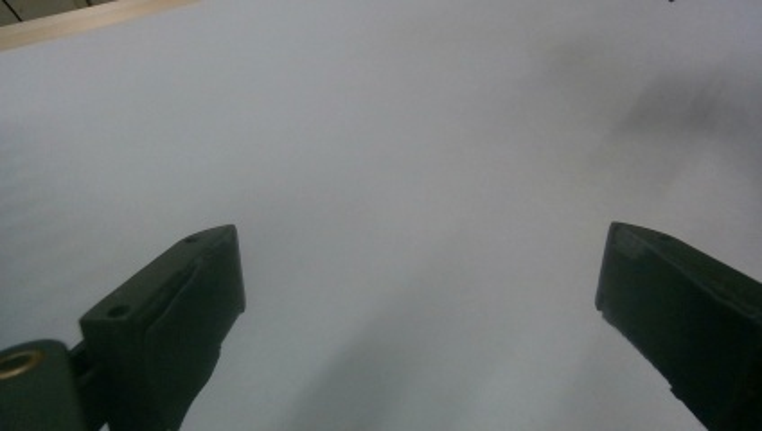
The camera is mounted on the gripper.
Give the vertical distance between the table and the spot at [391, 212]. 0.000 metres.
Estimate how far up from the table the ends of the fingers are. 0.058 metres.
